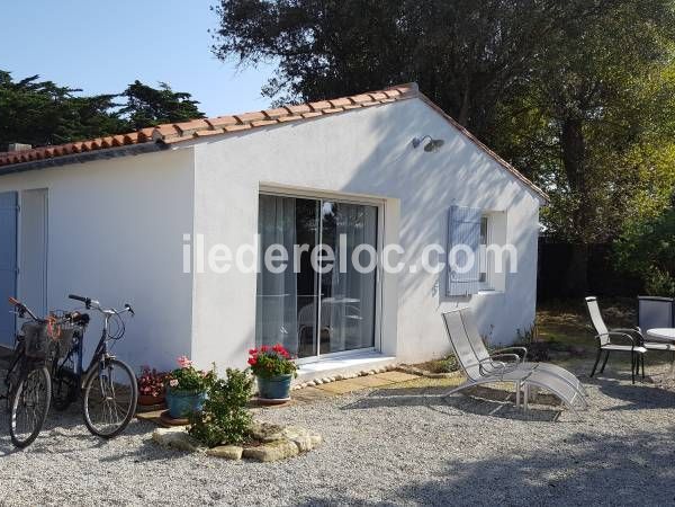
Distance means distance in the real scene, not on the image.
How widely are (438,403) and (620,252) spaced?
36.5ft

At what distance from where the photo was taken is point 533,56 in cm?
1434

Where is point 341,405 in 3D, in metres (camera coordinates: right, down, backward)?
(0.04, 1.66, -7.46)

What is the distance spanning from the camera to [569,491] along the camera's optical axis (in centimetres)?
492

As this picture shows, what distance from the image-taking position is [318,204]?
886 cm

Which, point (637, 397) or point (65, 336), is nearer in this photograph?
point (65, 336)

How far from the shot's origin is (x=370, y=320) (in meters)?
9.74

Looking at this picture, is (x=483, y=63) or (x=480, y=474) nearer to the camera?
(x=480, y=474)

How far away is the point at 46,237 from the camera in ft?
29.9

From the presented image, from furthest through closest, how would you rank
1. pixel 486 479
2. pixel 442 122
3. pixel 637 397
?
pixel 442 122, pixel 637 397, pixel 486 479

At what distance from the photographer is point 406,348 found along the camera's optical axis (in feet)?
31.9

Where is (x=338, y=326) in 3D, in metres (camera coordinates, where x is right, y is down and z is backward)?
(0.01, 0.98, -9.22)

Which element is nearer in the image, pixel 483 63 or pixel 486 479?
pixel 486 479

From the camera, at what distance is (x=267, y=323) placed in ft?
27.2

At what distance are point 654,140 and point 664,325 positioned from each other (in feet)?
30.4

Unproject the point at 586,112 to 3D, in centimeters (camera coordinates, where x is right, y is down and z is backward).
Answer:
(650, -368, -1761)

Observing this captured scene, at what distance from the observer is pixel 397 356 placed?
9.56 m

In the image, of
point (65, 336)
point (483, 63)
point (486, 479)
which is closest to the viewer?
point (486, 479)

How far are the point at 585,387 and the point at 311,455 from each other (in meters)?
4.59

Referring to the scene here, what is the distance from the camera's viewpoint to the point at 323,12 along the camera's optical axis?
15854mm

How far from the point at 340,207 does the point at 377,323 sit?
1.80 metres

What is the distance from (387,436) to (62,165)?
5.05 metres

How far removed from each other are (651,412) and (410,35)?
10.2 metres
